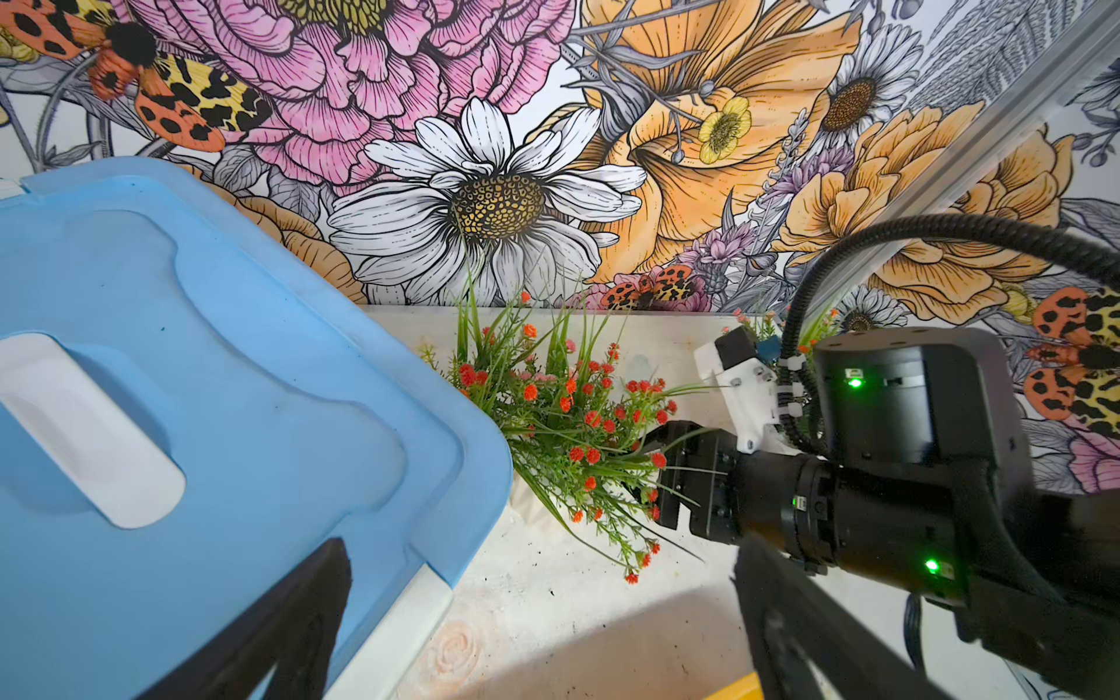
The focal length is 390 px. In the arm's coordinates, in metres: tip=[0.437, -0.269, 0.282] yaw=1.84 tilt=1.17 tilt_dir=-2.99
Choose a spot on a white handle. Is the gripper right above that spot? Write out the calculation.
White handle: at (91, 432)
Going straight down, the gripper lands at: (451, 645)
Error right in the image ~ -0.173 m
Error up in the image ~ 0.055 m
Image right, in the arm's axes = (cos(yaw), sin(yaw)) = (cos(1.84), sin(1.84)) = (-0.266, 0.964)
Image up, in the arm's axes = (-sin(yaw), cos(yaw)) = (-0.964, -0.266)
Move = error right * image right + error up * image up = -0.173 * (-0.266, 0.964) + 0.055 * (-0.964, -0.266) = (-0.007, -0.181) m
New position = tip + move = (0.437, -0.269) + (-0.007, -0.181) = (0.430, -0.450) m
Distance to move = sqrt((-0.007)**2 + (-0.181)**2) = 0.181 m
Lined up (within 0.02 m)? 0.181 >= 0.02, so no
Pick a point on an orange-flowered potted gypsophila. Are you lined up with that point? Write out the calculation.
Orange-flowered potted gypsophila: at (563, 417)
Going straight down, the gripper lands at: (451, 645)
Error right in the image ~ 0.044 m
Error up in the image ~ 0.107 m
Image right, in the arm's axes = (cos(yaw), sin(yaw)) = (cos(1.84), sin(1.84)) = (-0.266, 0.964)
Image up, in the arm's axes = (-sin(yaw), cos(yaw)) = (-0.964, -0.266)
Move = error right * image right + error up * image up = 0.044 * (-0.266, 0.964) + 0.107 * (-0.964, -0.266) = (-0.115, 0.014) m
New position = tip + move = (0.437, -0.269) + (-0.115, 0.014) = (0.322, -0.255) m
Distance to move = sqrt((-0.115)**2 + 0.014**2) = 0.116 m
Lined up (within 0.02 m)? 0.116 >= 0.02, so no
